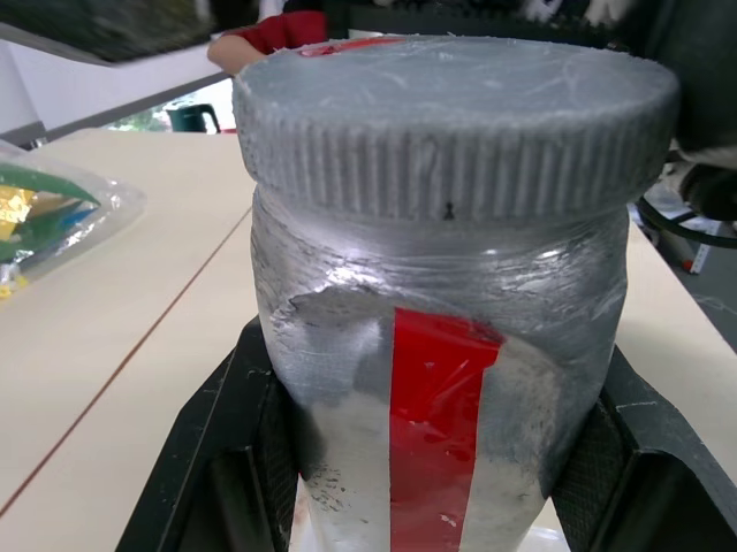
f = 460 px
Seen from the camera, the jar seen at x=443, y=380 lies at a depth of 6cm.
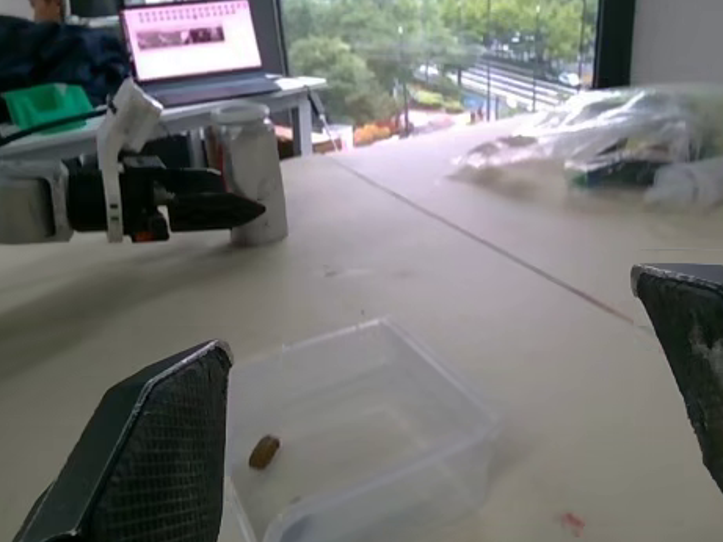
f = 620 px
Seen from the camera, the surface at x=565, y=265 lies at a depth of 44cm.
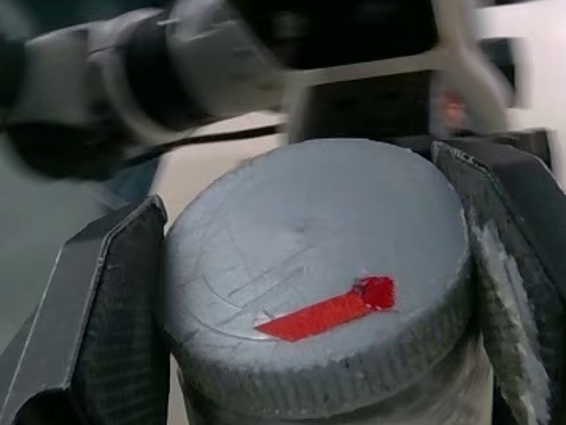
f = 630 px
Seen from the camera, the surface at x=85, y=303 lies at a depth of 7cm.
